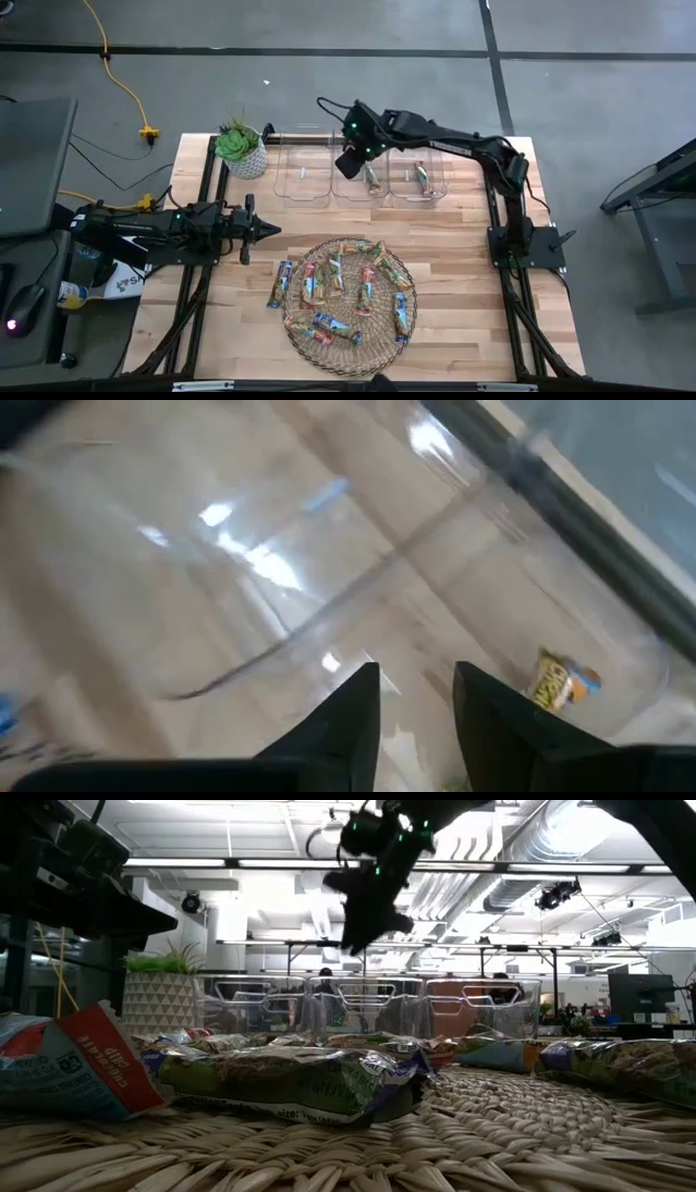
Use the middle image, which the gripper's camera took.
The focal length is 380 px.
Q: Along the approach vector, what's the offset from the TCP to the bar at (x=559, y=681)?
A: 4.6 in.
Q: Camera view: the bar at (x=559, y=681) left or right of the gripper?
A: Right.
